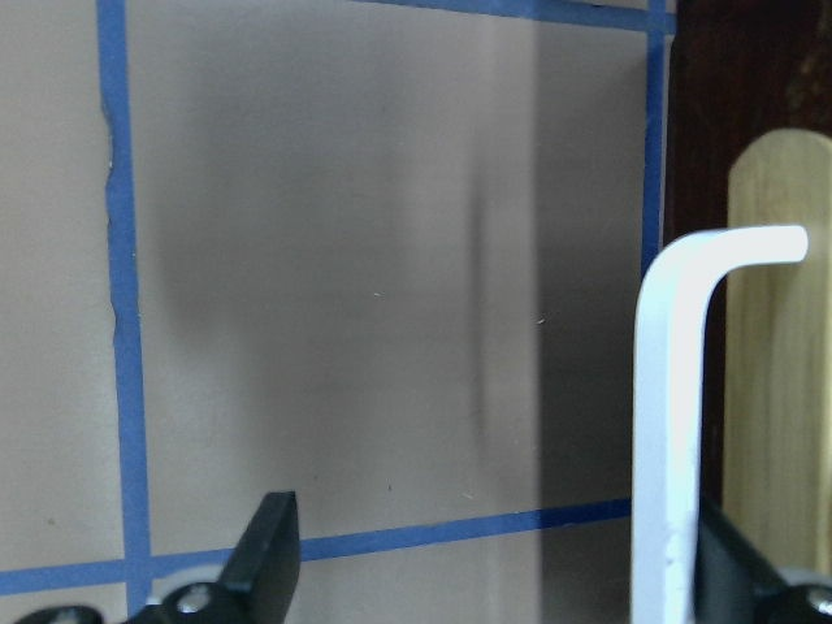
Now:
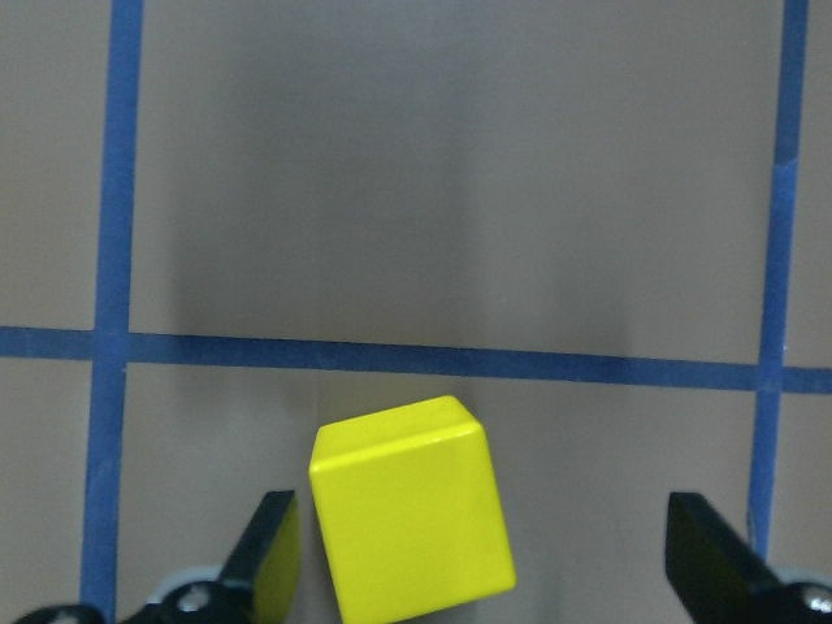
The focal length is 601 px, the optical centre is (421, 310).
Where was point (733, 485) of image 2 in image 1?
[87, 70]
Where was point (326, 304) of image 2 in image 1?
out of view
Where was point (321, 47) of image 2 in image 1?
out of view
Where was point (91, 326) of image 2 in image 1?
out of view
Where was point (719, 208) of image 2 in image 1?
out of view
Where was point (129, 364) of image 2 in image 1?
out of view
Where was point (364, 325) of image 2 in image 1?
out of view
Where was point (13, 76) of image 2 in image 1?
out of view
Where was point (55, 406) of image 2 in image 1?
out of view
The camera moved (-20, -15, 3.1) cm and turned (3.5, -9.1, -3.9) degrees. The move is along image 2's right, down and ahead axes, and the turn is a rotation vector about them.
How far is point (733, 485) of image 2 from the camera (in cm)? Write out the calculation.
Same point in image 1: (87, 70)
Lens distortion: small
Without the rotation = (87, 70) rotated by (-3.5, 9.1, 3.9) degrees = (222, 109)
Shift in x = 222 - 733 = -511 px
Pixels from centre = 222 - 421 = -199 px
Depth = (focal length * move right - pixels from centre * move ahead) / shift = (601 * (-20) - (-199) * 3.1) / (-511) = (-12020 - (-616.9)) / (-511) = -11403.1 / (-511) = 22.3 cm
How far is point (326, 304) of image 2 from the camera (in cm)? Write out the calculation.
Same point in image 1: out of view, so can't triangulate
Depth by eye ≈ 20.6 cm
